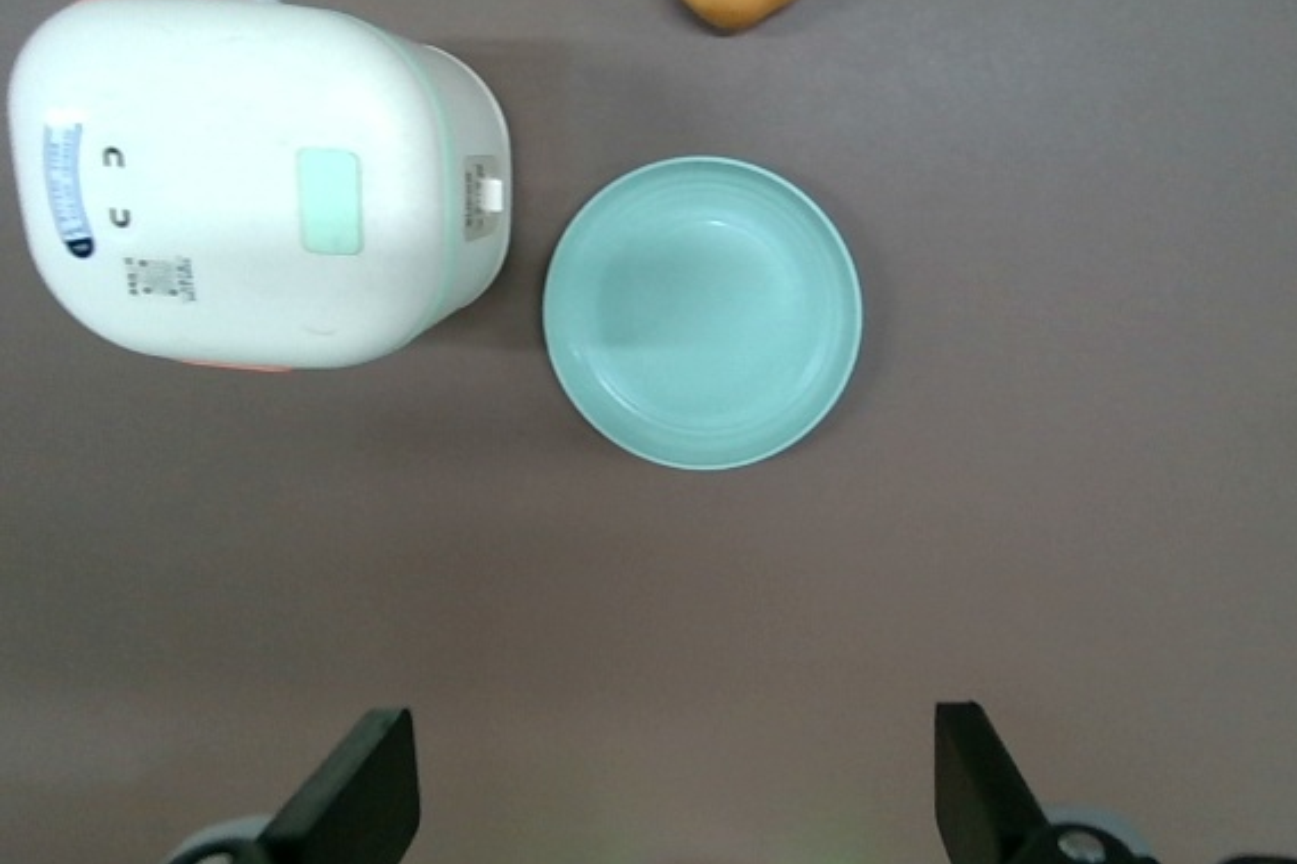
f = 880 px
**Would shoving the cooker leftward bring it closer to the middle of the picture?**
no

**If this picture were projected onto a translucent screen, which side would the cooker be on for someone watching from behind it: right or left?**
right

